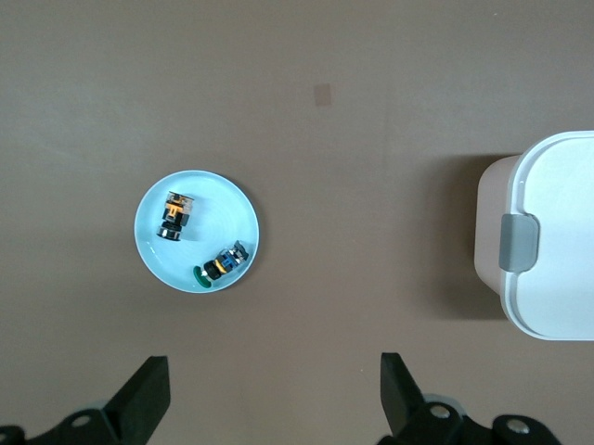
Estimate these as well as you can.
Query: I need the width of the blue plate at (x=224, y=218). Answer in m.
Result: 0.185 m
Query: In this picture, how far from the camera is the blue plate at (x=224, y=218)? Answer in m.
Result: 0.543 m
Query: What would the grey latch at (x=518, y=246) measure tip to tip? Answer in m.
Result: 0.062 m
